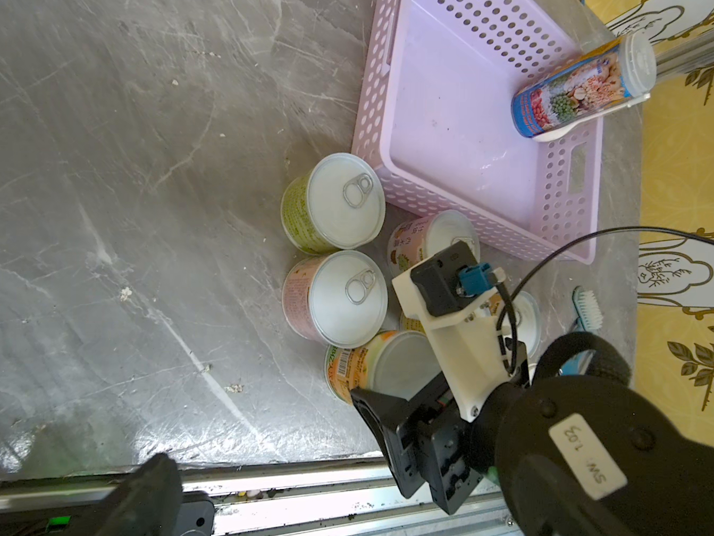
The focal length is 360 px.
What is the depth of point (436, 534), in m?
0.402
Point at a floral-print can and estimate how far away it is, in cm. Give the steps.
Pixel: (611, 75)
Edges: (573, 61), (595, 114)
Span in the image = sqrt((595 - 573)^2 + (114 - 61)^2) = 57 px
True span ≈ 6.7 cm
Depth = focal length * true span / span in the image = 360 * 6.7 / 57 = 42.3 cm
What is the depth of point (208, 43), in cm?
30.4
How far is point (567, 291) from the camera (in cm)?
56.7
